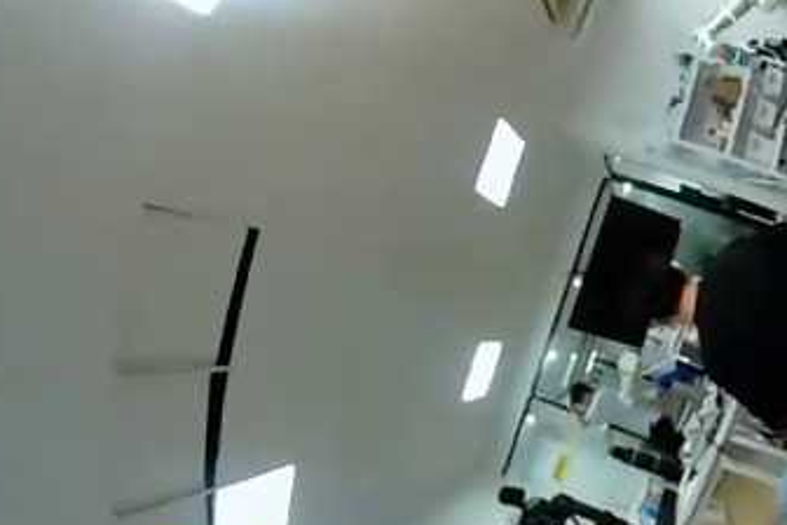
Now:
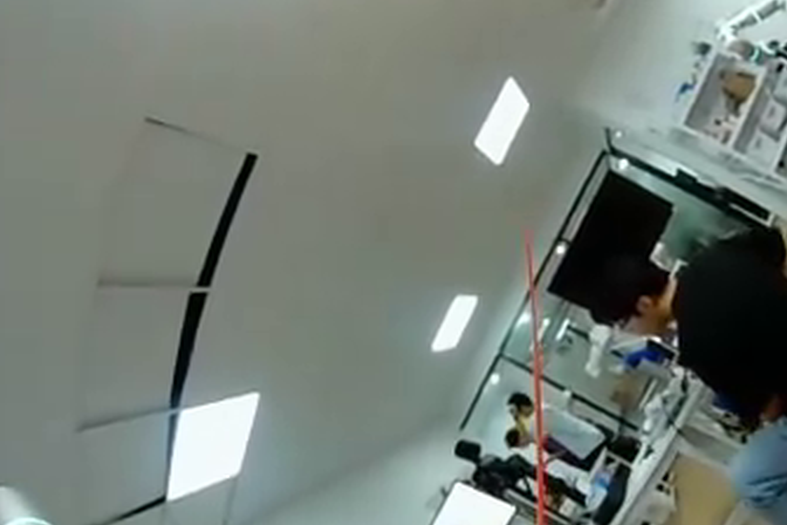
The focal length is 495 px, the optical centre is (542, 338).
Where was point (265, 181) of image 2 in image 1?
[270, 253]
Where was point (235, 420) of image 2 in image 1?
[273, 494]
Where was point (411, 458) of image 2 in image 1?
[455, 510]
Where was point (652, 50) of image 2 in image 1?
[635, 69]
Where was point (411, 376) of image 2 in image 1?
[444, 429]
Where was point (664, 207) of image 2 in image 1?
[672, 225]
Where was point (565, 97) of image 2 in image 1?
[559, 129]
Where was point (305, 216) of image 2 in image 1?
[316, 284]
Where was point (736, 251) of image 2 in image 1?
[754, 249]
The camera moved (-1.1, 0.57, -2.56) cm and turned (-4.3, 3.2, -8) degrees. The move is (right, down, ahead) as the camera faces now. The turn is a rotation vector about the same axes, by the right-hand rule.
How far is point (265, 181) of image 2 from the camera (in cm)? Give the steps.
Match in image 1: (270, 253)
Lens distortion: too large to triangulate
Depth by eye ~ 178.2 cm
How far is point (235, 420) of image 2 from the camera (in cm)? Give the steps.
Match in image 1: (273, 494)
Lens distortion: too large to triangulate
Depth by eye ~ 229.2 cm
